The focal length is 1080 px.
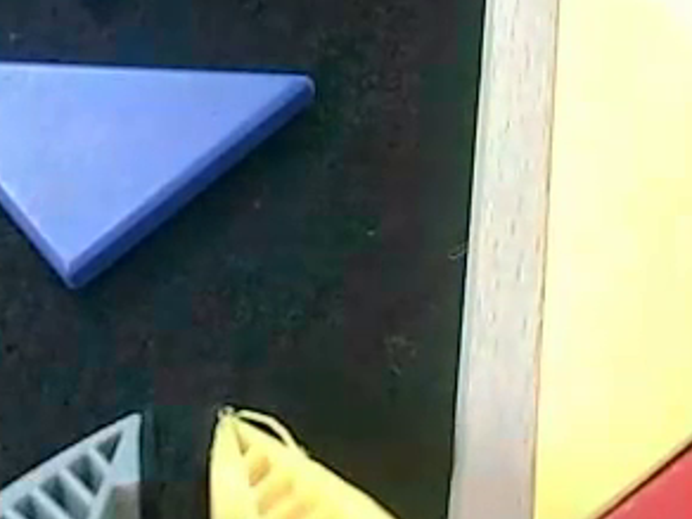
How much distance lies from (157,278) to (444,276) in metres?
0.042

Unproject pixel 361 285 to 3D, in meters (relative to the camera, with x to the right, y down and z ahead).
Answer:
(0.002, 0.004, 0.160)

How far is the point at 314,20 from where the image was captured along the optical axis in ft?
0.565

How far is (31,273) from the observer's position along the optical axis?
6.19 inches

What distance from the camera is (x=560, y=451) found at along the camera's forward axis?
5.92 inches

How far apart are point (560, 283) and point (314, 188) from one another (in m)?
0.038

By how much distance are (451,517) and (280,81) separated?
6.7 cm

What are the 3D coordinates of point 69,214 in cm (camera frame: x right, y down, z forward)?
(-3.9, -0.7, 15.1)

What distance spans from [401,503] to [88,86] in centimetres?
7.5

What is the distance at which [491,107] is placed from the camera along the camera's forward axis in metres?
0.166

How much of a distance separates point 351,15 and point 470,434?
6.8 cm

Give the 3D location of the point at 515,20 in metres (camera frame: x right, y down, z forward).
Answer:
(0.025, -0.036, 0.170)

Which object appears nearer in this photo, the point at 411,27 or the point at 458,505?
the point at 458,505

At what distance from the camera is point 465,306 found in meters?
0.158

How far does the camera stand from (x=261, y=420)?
15.3cm

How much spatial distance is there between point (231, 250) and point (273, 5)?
0.136ft

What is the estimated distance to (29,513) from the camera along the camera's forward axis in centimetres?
11.3

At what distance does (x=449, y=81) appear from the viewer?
17.0 cm

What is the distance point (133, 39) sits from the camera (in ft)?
0.557

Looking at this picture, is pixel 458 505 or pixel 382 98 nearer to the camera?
pixel 458 505

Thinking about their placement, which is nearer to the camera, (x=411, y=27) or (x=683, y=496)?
(x=683, y=496)
